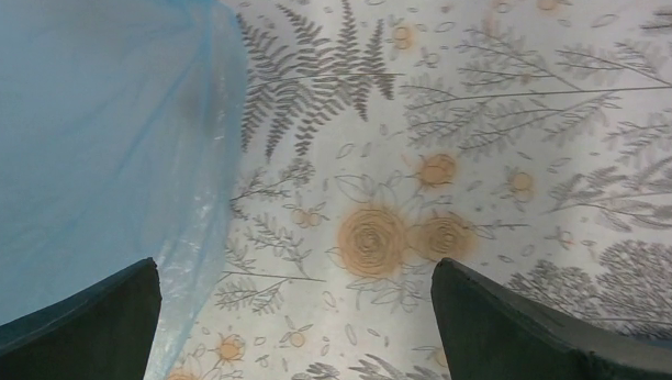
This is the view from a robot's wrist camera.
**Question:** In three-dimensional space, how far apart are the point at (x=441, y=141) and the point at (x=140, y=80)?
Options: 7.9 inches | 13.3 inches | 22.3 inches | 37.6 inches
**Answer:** 7.9 inches

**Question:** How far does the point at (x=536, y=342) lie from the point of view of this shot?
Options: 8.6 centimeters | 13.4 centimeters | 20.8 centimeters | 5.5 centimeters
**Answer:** 8.6 centimeters

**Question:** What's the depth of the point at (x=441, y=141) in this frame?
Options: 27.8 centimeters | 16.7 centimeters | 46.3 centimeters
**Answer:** 27.8 centimeters

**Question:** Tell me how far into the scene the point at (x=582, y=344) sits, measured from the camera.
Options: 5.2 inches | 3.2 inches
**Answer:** 3.2 inches

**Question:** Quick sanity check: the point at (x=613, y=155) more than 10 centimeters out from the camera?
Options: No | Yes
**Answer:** Yes

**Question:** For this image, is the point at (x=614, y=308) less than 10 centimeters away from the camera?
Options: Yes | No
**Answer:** No

